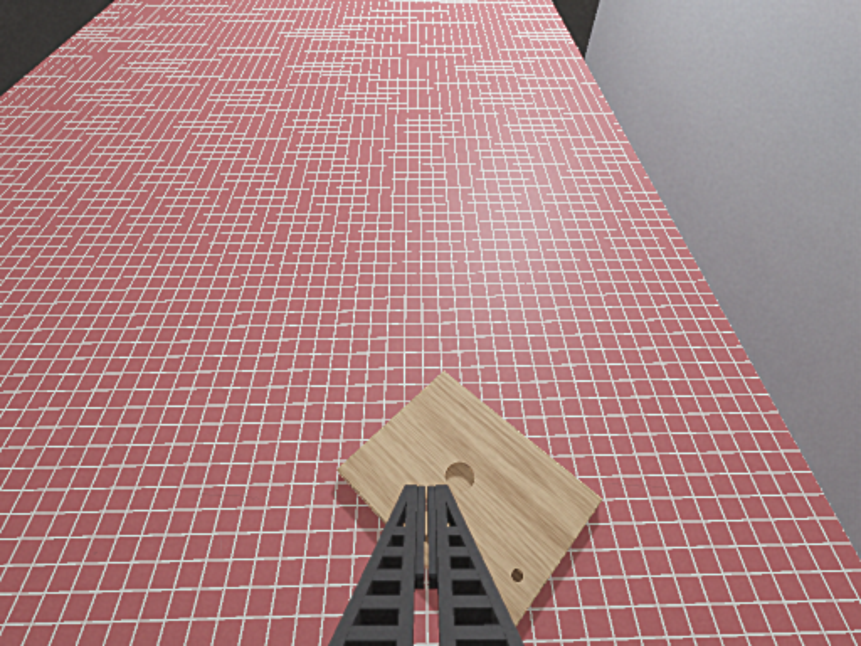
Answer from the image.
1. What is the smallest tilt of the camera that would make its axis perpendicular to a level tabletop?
37°
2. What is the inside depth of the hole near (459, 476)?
0.2 inches
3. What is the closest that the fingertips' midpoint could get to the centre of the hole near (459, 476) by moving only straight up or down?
1.7 inches
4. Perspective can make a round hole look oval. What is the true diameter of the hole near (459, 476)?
0.6 inches
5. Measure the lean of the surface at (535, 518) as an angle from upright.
90°
